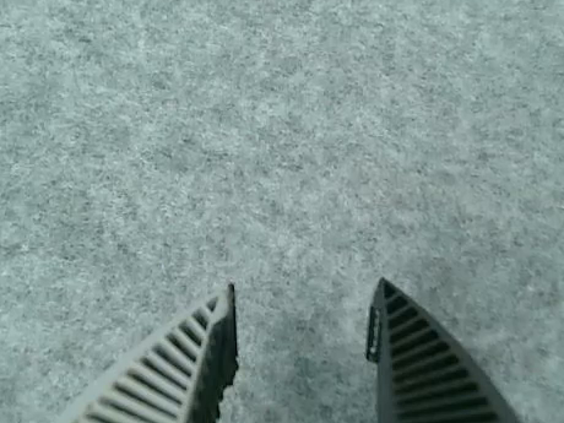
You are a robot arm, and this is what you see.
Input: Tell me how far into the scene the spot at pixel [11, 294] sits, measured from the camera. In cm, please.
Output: Approximately 16.0 cm.
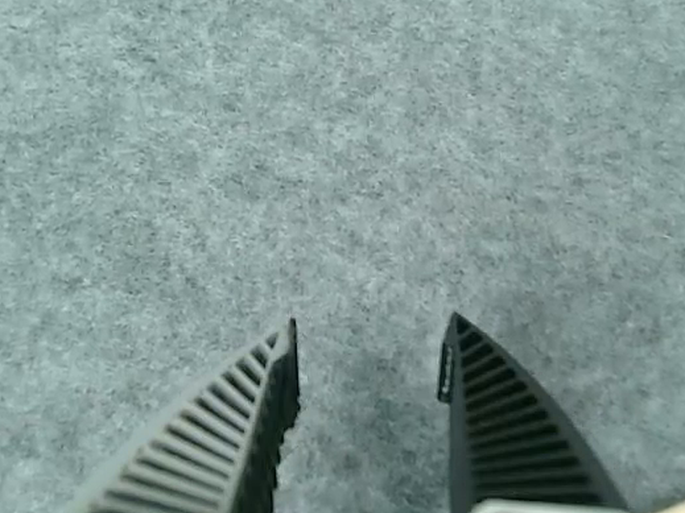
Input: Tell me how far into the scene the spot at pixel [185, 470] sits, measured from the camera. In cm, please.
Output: Approximately 8.7 cm.
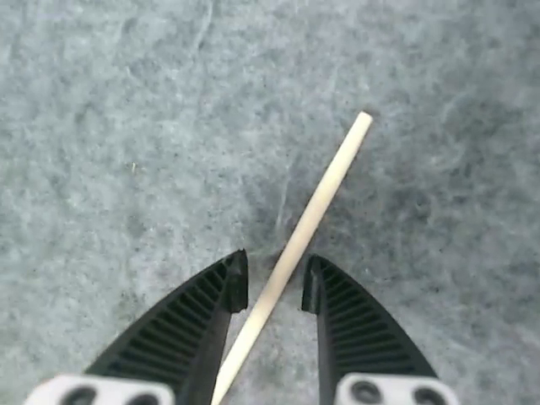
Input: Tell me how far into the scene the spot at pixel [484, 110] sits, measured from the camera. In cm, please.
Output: Approximately 11.6 cm.
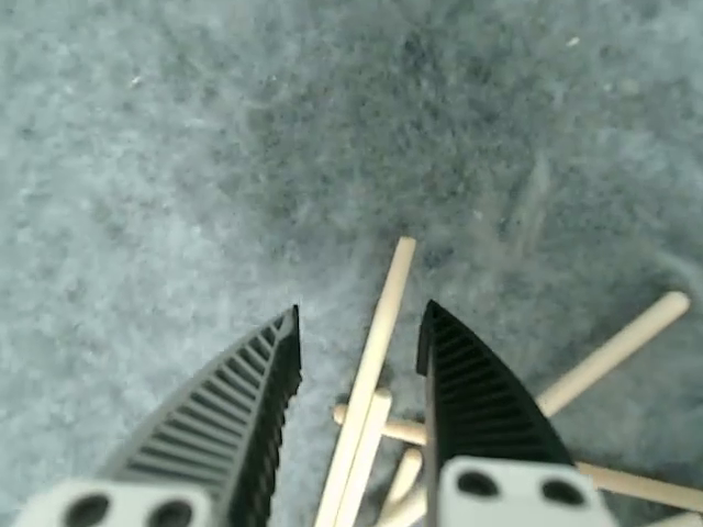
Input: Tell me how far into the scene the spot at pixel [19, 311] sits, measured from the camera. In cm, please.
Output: Approximately 14.6 cm.
